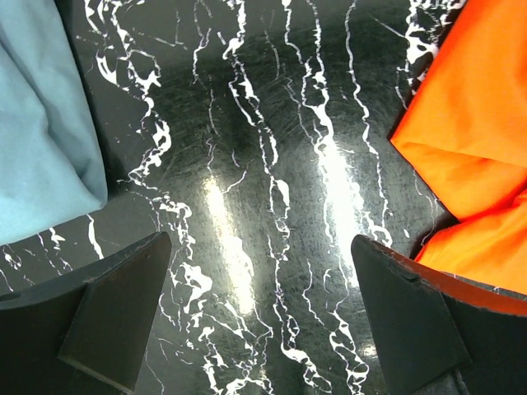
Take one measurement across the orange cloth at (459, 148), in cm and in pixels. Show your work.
True size: about 24.1 cm
Endpoints: (459, 17), (459, 274)
Size in pixels = 274 - 17 = 257 px
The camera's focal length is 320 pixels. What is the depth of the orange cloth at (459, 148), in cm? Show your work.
Distance from the camera = focal length * true size / size in pixels = 320 * 24.1 / 257 = 30.0 cm
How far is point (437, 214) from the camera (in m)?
0.32
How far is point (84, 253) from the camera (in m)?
0.33
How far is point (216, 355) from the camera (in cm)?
35.9
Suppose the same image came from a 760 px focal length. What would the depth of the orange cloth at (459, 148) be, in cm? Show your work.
Distance from the camera = focal length * true size / size in pixels = 760 * 24.1 / 257 = 71.3 cm
